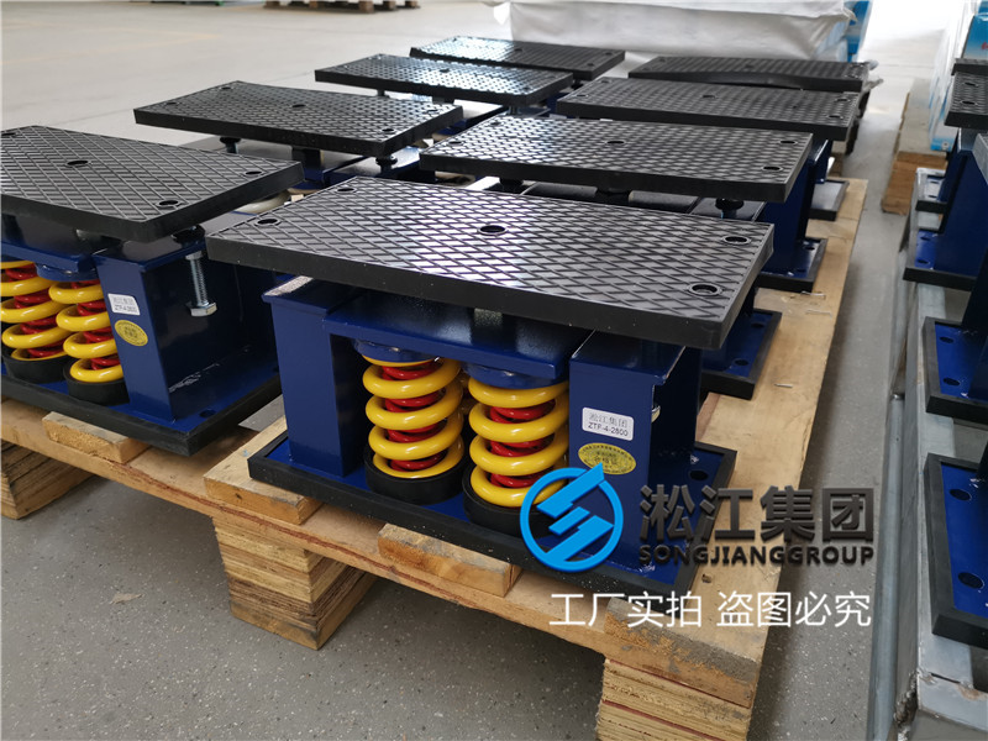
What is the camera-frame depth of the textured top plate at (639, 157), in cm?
88.9
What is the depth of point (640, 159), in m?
0.88
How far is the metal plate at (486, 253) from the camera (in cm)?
61.5
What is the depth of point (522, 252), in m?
0.61
